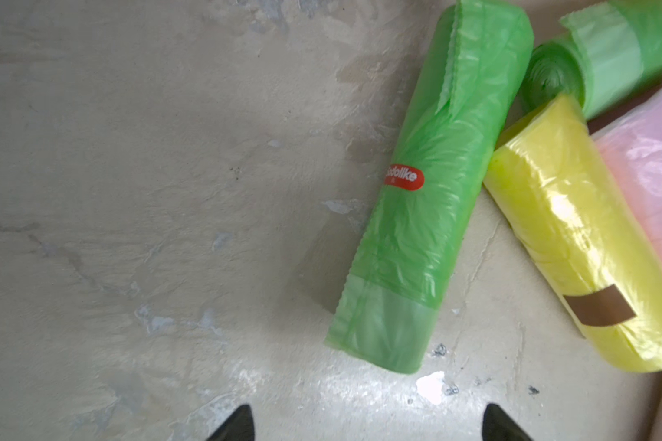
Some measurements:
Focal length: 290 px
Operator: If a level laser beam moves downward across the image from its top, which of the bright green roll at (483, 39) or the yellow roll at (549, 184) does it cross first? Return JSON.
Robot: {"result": "the bright green roll"}
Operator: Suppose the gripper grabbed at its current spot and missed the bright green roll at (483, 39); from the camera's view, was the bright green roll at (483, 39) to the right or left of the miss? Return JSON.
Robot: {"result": "right"}
